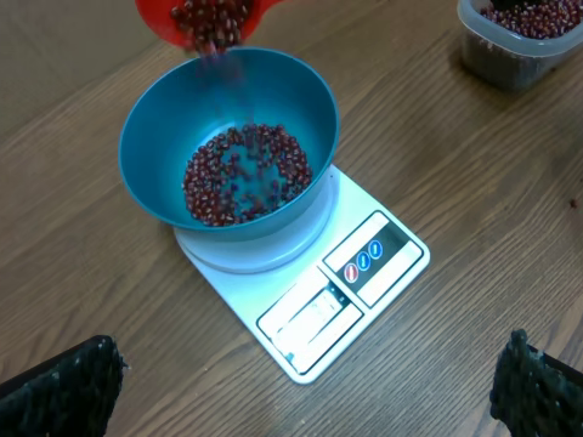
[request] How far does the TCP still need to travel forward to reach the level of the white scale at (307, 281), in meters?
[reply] Around 0.195 meters.
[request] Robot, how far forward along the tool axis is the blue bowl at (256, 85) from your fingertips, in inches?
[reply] Around 11.7 inches.
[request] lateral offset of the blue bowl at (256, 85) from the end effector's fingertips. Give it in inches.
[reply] Left 2.0 inches.
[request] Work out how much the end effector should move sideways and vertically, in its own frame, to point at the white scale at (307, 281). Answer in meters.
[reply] Left 0.004 meters, down 0.114 meters.
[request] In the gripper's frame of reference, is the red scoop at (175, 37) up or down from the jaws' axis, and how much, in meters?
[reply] Up 0.067 meters.
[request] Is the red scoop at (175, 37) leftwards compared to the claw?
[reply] Yes.
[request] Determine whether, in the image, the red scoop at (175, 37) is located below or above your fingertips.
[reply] Above.
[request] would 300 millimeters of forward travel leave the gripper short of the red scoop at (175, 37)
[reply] No.
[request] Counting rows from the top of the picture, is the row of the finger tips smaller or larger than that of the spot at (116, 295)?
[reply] Larger.
